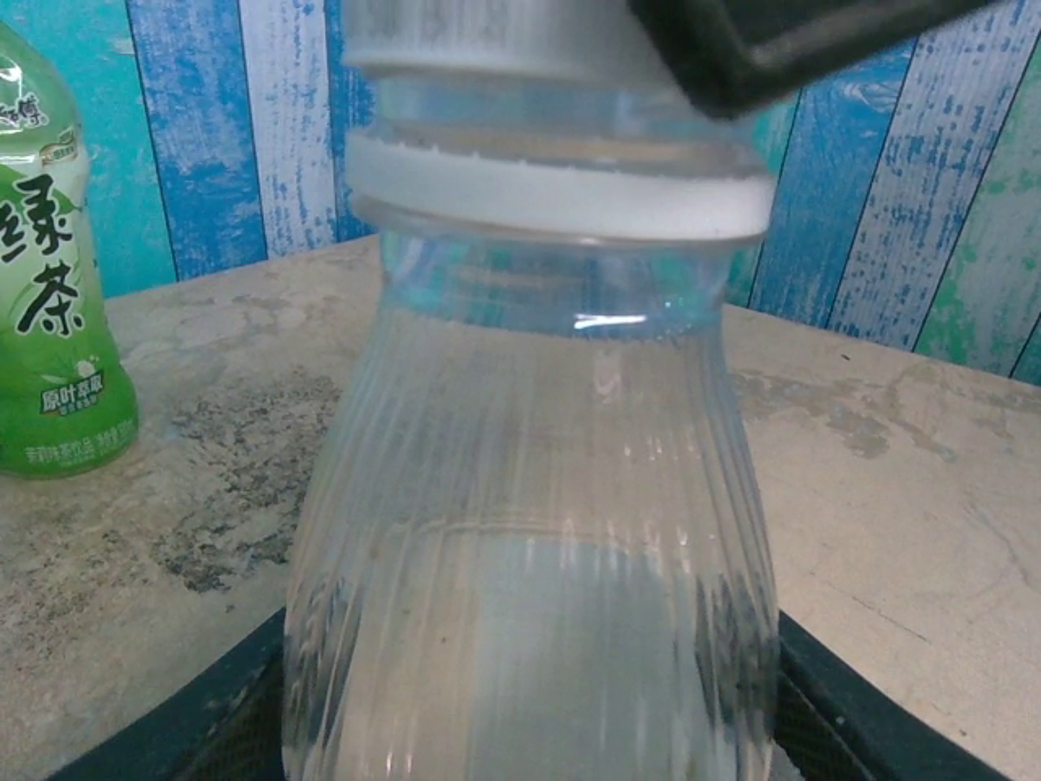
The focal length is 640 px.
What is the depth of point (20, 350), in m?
0.270
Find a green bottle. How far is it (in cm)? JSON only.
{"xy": [67, 389], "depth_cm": 28.6}
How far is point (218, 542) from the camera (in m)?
0.273
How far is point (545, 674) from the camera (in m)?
0.064
